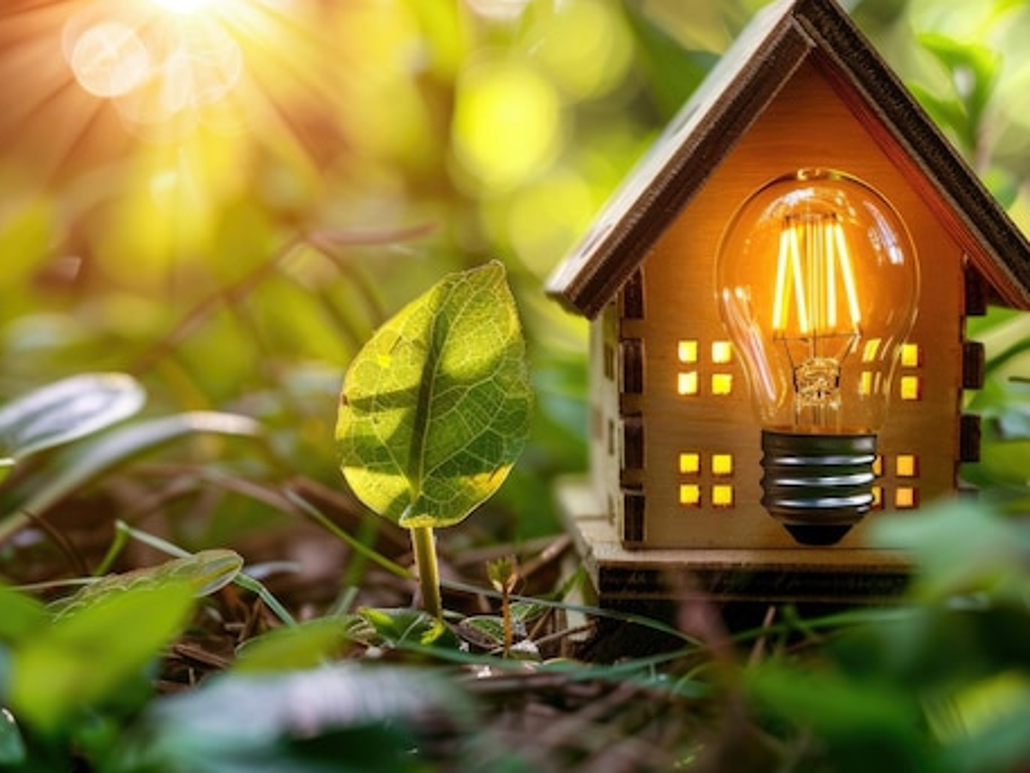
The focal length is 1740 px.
Pick the farther one: the pitched roof at [744, 104] or the green leaf at [111, 458]. Answer: The green leaf.
What's the spatial distance between the green leaf at [111, 458] and the bulb filament at [814, 312]? [cm] Say it as you would aloud. Answer: Twenty-three centimetres.
So how far away from us is the bulb glass envelope at [819, 300] in this picture? [cm] Say it as you would aloud. Answer: Fifty-one centimetres.
the depth at the wooden house model at [693, 357]? [cm] Say it as you would aloud. Answer: Fifty-one centimetres.
Depth reading at the leafy plant at [436, 411]? [cm] Say it as you would aloud. Answer: Forty-six centimetres.
